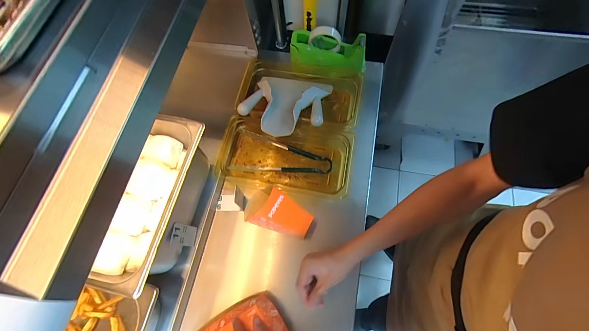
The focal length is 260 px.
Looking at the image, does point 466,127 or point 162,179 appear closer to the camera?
point 162,179

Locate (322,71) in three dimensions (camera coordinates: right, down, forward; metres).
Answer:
(0.074, -0.252, 0.701)

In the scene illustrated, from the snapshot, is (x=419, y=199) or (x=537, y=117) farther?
(x=419, y=199)

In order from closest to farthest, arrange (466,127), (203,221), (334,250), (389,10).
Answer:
1. (334,250)
2. (203,221)
3. (389,10)
4. (466,127)

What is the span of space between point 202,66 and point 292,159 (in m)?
0.465

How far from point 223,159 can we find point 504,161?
1.808 ft

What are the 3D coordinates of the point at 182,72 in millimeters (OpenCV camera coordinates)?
(-367, -305, 854)

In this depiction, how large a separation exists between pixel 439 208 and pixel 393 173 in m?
1.135

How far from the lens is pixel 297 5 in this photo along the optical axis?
2.421 ft

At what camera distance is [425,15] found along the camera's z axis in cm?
74.5

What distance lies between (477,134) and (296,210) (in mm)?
1023

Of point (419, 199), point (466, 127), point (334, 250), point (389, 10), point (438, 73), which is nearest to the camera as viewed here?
point (419, 199)

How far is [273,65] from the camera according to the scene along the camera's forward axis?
2.333ft

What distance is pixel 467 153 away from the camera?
55.34 inches

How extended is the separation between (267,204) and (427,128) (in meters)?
0.924

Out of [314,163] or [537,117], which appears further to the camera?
[314,163]

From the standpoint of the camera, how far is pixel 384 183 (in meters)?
1.552

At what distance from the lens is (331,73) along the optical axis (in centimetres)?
70.3

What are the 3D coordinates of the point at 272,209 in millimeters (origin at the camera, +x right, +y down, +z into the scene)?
(-47, 97, 574)

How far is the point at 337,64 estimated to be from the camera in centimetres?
69.6

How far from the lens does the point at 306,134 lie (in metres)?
0.654

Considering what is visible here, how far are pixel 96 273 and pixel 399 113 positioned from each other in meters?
1.124

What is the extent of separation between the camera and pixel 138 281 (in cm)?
41.0
